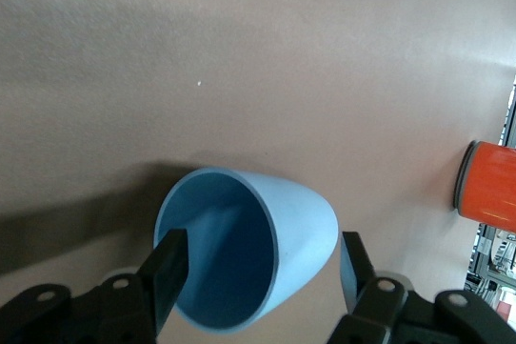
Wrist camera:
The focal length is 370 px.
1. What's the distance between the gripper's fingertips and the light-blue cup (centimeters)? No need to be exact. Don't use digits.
Eight centimetres
